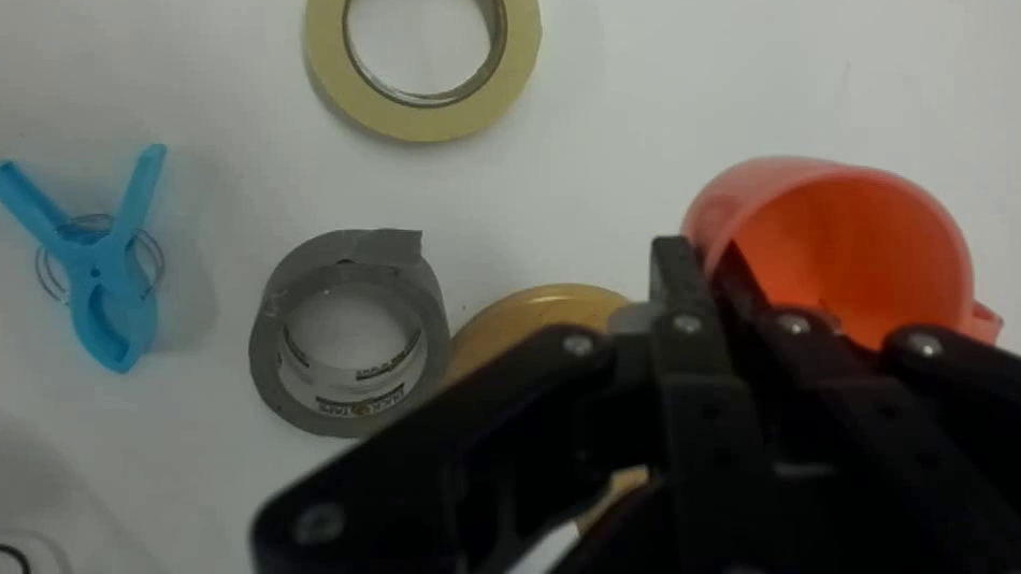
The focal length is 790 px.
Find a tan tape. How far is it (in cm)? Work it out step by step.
Position in the image: (410, 115)
Edge pixels: (305, 24), (540, 24)
Apparent size = 540 − 305 = 235 px
Real size ≈ 11.7 cm
Distance = focal length × real size ÷ apparent size = 790 × 11.7 ÷ 235 = 39.3 cm
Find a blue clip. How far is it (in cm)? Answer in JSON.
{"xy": [109, 287], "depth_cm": 40.2}
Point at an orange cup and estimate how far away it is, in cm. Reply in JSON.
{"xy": [849, 242], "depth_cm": 20.0}
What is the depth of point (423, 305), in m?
0.416
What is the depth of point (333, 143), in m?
0.426
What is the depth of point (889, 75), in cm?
48.5
